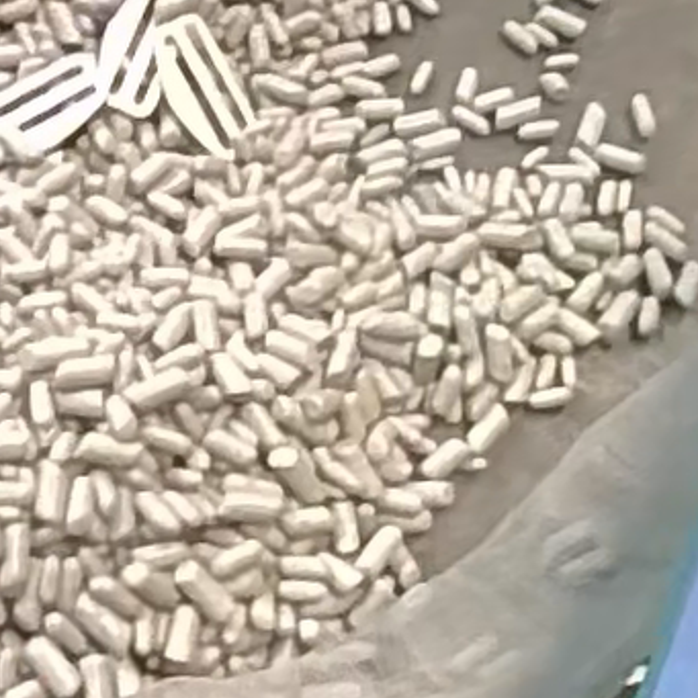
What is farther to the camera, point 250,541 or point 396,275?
point 396,275

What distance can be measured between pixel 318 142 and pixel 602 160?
11.6 cm

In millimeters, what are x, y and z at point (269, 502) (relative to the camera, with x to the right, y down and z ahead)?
(-26, 50, 448)

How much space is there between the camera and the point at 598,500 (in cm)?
37.8

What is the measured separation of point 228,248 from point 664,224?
17.2 cm

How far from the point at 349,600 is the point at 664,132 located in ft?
0.777

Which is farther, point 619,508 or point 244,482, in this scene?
point 244,482

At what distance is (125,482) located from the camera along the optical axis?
1.428ft

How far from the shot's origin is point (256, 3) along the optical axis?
54.5 centimetres

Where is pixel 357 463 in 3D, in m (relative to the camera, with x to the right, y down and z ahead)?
(0.003, 0.039, 0.465)

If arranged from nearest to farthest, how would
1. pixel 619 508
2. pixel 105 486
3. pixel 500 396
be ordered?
1. pixel 619 508
2. pixel 105 486
3. pixel 500 396

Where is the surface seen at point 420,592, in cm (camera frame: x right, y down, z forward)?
(2.4, 8.1, 45.8)

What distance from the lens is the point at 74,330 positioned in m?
0.452

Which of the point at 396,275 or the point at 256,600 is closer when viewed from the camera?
the point at 256,600

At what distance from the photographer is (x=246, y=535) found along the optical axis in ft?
1.455

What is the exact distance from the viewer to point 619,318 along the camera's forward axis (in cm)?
51.0

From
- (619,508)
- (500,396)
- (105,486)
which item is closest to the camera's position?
(619,508)

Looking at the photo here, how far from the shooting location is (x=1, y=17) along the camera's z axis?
0.516 m

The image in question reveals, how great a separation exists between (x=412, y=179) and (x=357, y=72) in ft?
0.188

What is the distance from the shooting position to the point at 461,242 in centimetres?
50.8

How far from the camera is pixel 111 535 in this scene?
43.0 centimetres

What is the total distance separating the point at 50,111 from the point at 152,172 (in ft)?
0.149

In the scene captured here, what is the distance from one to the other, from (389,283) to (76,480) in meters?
0.141
